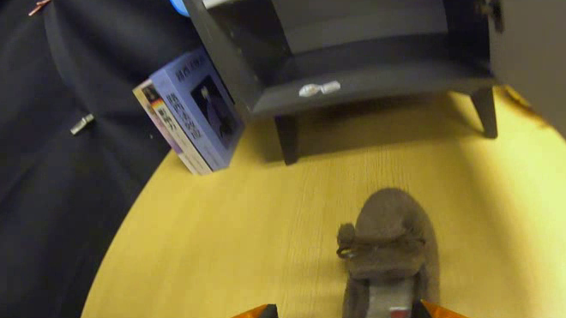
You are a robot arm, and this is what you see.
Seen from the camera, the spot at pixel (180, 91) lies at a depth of 442 mm.
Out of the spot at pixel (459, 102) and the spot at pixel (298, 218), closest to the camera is the spot at pixel (298, 218).
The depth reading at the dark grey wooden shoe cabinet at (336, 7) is 472 mm.
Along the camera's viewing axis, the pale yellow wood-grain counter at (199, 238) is 410 mm out.
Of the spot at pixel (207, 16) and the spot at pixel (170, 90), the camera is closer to the spot at pixel (207, 16).
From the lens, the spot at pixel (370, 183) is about 360 mm away.
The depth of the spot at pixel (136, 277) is 400 mm.
